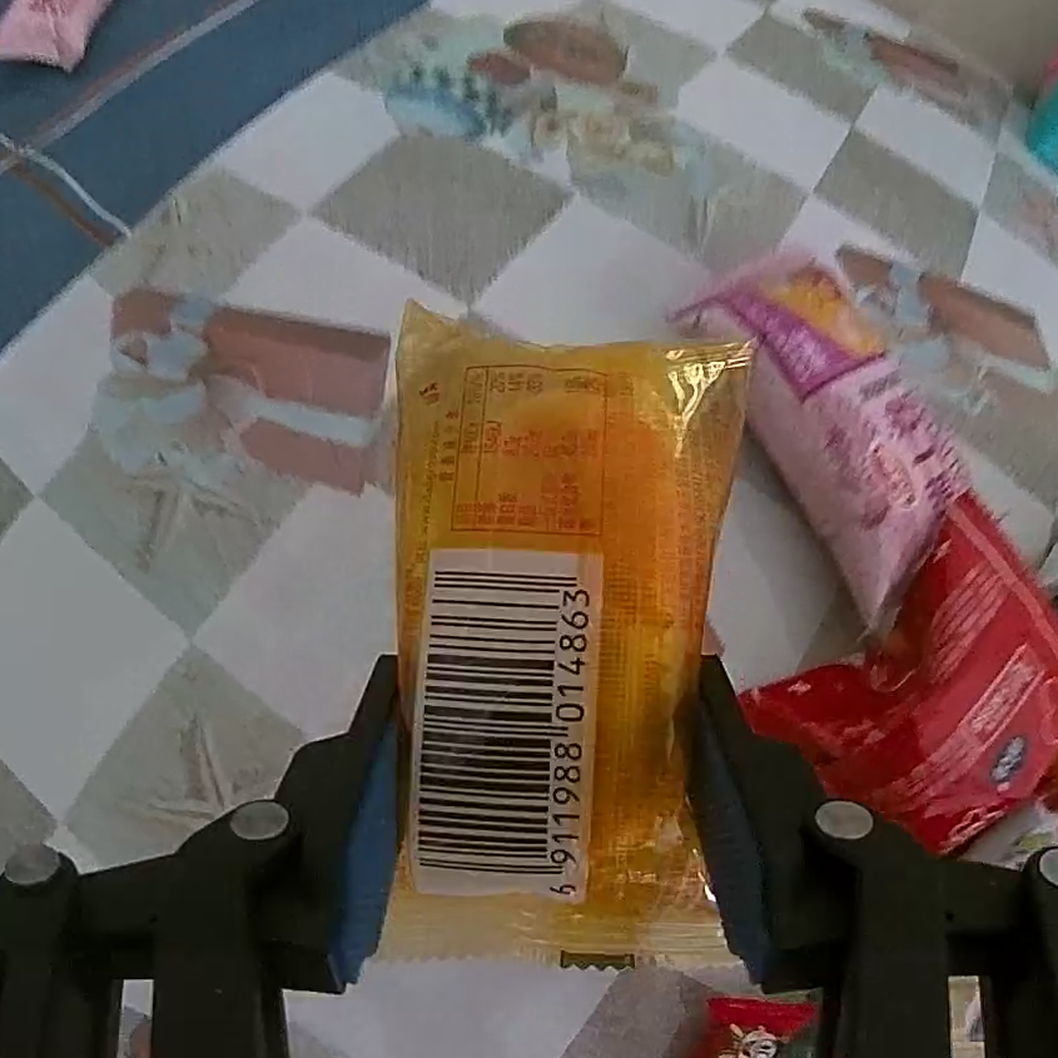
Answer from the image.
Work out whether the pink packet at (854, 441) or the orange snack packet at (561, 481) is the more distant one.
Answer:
the pink packet
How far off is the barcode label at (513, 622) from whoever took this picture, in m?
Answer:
0.100 m
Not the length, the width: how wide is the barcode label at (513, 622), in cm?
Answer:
2.4 cm
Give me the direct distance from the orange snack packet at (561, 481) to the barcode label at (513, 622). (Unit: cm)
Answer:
2.0 cm
